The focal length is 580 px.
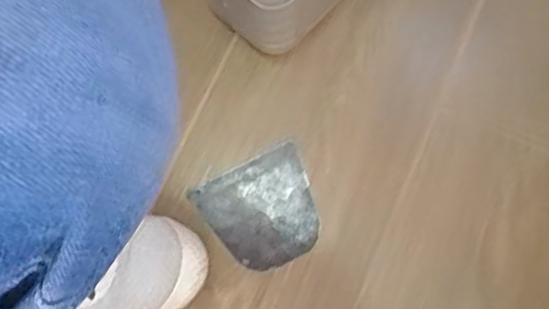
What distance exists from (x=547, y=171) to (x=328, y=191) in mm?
202

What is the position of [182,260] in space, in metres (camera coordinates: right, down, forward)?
(-0.075, 0.085, 0.473)

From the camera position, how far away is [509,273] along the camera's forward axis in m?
0.511

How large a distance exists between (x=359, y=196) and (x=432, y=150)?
0.259 feet

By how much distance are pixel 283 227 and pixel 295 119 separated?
0.101 meters

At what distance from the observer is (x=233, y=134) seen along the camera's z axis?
54.1cm

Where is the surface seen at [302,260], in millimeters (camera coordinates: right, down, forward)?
(25, 93, 517)

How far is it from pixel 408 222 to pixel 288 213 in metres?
0.109

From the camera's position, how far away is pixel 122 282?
0.462 meters

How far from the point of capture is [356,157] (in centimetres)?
53.6

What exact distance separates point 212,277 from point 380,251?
0.496 ft

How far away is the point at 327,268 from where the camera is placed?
0.520 m

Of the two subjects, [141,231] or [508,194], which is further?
[508,194]

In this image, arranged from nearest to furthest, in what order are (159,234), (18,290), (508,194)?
(18,290)
(159,234)
(508,194)

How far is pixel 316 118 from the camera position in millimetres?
544

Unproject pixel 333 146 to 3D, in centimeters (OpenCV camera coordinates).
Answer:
(5.4, -0.8, 53.9)

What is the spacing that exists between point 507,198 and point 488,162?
0.036 m

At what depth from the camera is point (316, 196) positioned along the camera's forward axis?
0.532m

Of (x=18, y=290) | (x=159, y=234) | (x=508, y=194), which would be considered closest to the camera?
(x=18, y=290)

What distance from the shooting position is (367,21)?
21.93 inches

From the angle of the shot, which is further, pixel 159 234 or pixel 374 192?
pixel 374 192

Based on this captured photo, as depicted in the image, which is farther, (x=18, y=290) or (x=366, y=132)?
(x=366, y=132)

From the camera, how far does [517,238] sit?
0.518m
